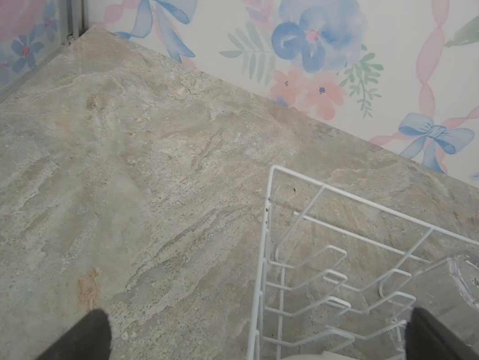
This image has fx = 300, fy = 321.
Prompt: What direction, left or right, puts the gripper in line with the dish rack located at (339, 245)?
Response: Right

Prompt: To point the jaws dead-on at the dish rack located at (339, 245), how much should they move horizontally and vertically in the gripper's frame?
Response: Right 11.9cm, then down 22.0cm

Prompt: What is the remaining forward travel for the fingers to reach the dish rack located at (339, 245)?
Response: ~26.7cm

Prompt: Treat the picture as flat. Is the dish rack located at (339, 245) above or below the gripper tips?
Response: Above

